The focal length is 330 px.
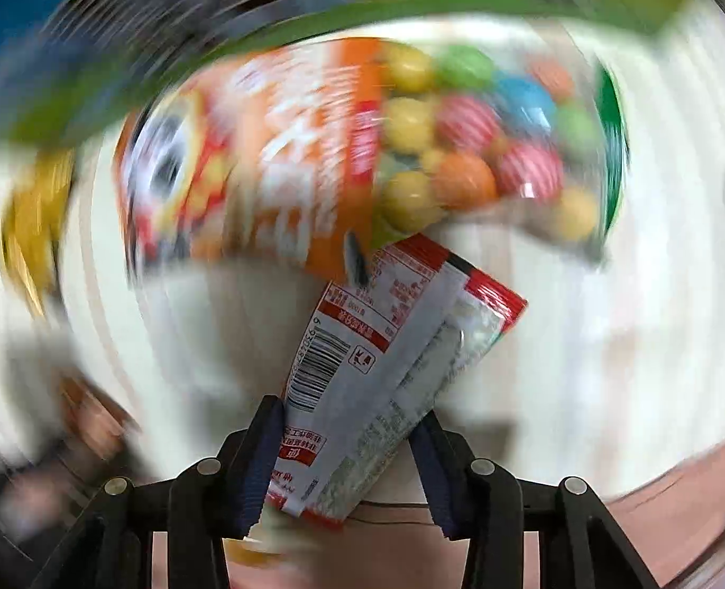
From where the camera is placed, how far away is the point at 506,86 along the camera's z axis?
69 millimetres

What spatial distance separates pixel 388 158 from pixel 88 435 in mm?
177

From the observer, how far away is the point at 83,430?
0.106 metres

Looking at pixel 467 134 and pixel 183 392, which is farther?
pixel 183 392

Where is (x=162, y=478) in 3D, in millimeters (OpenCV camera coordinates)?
(-99, 90, 120)

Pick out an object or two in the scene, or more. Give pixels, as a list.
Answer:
- red-and-white packet (389,352)

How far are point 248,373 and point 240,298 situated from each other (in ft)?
0.088

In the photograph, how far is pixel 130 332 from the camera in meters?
0.110

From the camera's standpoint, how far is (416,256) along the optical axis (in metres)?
0.086

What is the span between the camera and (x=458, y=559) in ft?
0.388

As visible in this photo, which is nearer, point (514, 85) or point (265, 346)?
point (514, 85)

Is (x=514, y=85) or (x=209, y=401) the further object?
(x=209, y=401)

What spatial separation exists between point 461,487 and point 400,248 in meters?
0.063

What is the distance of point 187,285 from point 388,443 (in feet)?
0.292

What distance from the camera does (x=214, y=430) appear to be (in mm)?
113

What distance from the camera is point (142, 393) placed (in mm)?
115

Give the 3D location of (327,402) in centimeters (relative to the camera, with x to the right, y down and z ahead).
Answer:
(-1.1, 3.3, 9.6)

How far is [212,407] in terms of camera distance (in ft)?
0.368
